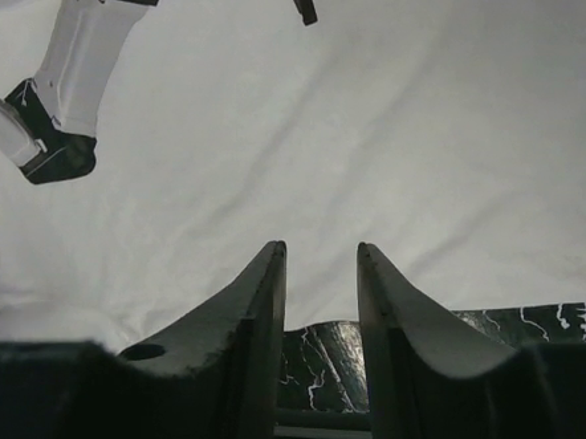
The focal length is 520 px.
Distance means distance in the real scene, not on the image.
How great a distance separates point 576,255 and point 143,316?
28.3cm

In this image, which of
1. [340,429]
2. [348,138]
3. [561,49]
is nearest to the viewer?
[561,49]

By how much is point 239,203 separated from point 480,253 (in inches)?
4.97

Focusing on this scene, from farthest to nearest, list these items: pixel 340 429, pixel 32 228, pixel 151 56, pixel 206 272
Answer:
pixel 32 228 → pixel 340 429 → pixel 206 272 → pixel 151 56

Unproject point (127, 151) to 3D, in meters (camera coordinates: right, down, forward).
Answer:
(-0.092, -0.038, 0.295)

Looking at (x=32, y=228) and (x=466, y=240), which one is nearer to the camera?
(x=466, y=240)

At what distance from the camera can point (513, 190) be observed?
8.37 inches

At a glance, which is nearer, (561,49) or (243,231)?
(561,49)

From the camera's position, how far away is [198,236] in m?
0.31

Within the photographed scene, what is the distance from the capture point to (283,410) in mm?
369

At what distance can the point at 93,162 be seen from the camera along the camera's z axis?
0.31 metres

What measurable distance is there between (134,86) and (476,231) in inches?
7.21

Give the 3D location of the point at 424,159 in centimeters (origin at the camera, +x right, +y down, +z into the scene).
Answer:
(5.7, -2.6, 22.2)

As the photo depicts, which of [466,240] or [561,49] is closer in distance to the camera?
[561,49]

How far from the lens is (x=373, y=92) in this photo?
215 millimetres

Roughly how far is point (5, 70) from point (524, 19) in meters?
0.28

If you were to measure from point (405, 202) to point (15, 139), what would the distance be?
0.25 metres

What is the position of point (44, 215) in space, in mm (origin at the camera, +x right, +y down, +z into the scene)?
(-168, -3, 362)

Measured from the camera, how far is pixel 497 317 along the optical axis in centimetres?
25.1

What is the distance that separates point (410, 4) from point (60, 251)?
0.30 metres

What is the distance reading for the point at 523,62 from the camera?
184mm

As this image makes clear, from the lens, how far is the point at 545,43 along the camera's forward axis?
17.7 cm

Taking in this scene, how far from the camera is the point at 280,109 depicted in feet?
0.78
